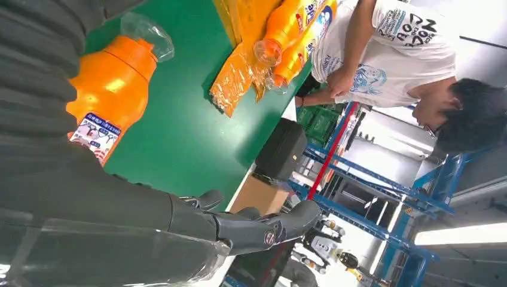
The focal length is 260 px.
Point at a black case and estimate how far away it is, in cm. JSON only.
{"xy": [280, 153], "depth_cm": 90.9}
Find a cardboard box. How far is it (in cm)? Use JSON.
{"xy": [261, 195], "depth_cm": 90.1}
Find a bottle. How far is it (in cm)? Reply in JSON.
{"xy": [291, 18], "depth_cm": 52.4}
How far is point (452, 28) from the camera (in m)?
0.719
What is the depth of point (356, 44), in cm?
83.3
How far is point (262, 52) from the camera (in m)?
0.539
